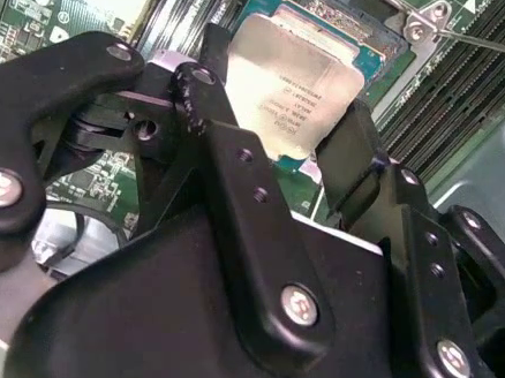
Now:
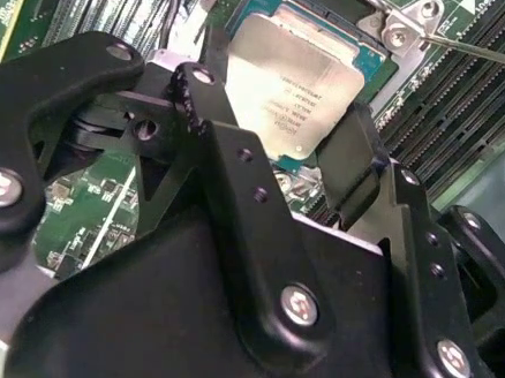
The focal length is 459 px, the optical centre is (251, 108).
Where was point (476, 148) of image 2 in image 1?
[478, 119]
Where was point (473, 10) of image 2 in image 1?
[474, 11]
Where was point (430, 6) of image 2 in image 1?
[441, 8]
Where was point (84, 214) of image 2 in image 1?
hidden
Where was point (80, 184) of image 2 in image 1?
hidden
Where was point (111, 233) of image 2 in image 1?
hidden
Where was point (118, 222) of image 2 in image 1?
hidden
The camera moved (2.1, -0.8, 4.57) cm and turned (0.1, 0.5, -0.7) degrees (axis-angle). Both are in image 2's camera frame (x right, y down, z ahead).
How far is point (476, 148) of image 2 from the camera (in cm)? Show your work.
In image 1: (478, 119)
Lens distortion: small
With the camera's turn undone = (478, 119) rotated by (-0.1, -0.5, 0.7) degrees = (473, 122)
Disparity in y = 122 - 148 = -26 px
Pixels from centre = 122 - 108 = 14 px
Depth = (focal length * move down - pixels from centre * move ahead) / disparity = (459 * (-0.8) - 14 * 4.57) / (-26) = (-367.2 - 63.98) / (-26) = -431.18 / (-26) = 16.6 cm
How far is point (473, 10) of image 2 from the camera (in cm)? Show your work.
In image 1: (474, 11)
Lens distortion: small
With the camera's turn undone = (474, 11) rotated by (-0.1, -0.5, 0.7) degrees = (470, 15)
Disparity in y = 15 - 10 = 5 px, too small to triangulate
Estimated depth ~ 15.1 cm
